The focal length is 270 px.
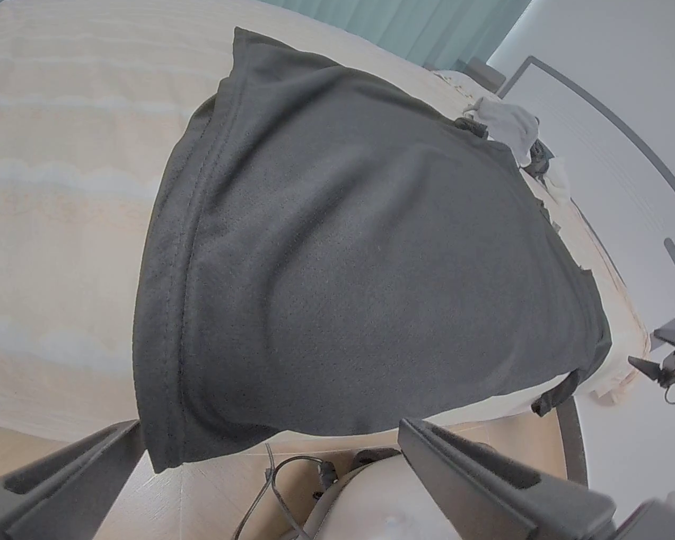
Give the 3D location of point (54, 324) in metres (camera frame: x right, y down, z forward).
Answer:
(-0.096, 0.018, 0.061)

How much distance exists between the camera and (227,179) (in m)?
0.119

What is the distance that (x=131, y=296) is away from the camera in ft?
0.258

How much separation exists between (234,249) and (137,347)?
2.08 inches

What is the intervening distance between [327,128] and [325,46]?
0.464 metres

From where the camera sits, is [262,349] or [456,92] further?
[456,92]

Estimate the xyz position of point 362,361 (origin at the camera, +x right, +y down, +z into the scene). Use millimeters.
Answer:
(12, 39, 116)

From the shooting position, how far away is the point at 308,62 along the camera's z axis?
11.49 inches

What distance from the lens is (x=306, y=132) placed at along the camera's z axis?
18.2 cm

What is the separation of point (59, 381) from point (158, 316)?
0.052 meters

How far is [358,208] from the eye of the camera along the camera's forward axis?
15.8 cm

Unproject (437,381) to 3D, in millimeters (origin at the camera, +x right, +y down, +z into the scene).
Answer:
(56, 58, 141)

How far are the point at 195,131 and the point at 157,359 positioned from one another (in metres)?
0.123

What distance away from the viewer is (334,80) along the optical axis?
287mm

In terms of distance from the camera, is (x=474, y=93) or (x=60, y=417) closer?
(x=60, y=417)

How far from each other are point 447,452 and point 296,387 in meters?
0.058

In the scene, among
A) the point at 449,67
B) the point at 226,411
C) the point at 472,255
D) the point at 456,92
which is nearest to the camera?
the point at 226,411

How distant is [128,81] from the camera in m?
0.138

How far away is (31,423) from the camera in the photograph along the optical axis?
97mm

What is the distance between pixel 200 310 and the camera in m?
0.087

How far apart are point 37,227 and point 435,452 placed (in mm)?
163

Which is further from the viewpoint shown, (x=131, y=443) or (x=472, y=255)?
(x=472, y=255)

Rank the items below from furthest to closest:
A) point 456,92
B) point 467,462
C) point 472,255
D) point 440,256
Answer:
point 456,92
point 472,255
point 440,256
point 467,462
